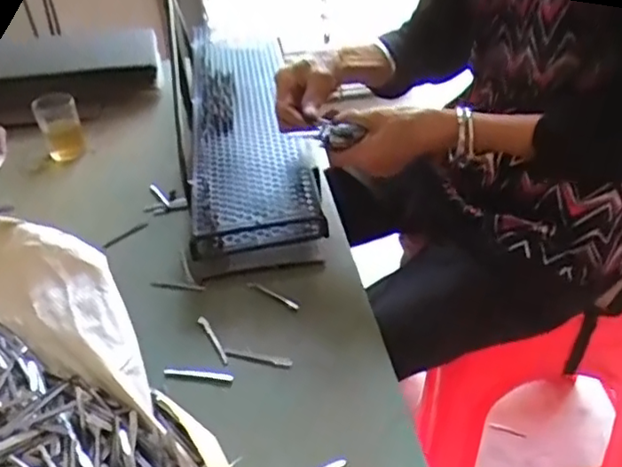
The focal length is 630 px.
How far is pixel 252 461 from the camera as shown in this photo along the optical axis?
52.6 centimetres

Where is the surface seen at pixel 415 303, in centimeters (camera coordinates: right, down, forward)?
(14.9, 9.9, 89.6)

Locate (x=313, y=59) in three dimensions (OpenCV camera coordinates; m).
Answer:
(0.003, -0.211, 0.762)

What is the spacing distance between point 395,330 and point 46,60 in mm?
1198

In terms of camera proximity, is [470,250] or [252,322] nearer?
[252,322]

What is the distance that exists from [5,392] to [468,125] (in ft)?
1.72

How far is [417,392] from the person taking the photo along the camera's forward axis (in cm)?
96.0

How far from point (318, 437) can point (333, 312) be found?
15.6 cm

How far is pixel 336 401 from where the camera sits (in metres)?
0.56

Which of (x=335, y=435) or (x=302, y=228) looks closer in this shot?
(x=335, y=435)

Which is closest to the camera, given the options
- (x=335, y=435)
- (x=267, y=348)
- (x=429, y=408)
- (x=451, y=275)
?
(x=335, y=435)

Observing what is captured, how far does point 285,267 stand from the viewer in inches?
27.70

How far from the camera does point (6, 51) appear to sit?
5.368 feet

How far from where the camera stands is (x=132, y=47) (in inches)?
57.39

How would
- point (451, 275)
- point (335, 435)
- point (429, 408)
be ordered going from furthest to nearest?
point (429, 408), point (451, 275), point (335, 435)

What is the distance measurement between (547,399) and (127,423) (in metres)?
1.07

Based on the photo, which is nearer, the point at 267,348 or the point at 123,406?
the point at 123,406

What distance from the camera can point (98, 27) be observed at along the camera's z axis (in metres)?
1.49

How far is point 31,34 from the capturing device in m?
1.58

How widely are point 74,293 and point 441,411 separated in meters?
0.54

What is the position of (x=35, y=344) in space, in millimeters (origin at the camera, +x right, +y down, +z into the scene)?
(-274, 111, 627)

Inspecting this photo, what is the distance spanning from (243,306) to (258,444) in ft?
0.54

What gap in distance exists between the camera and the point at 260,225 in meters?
0.68
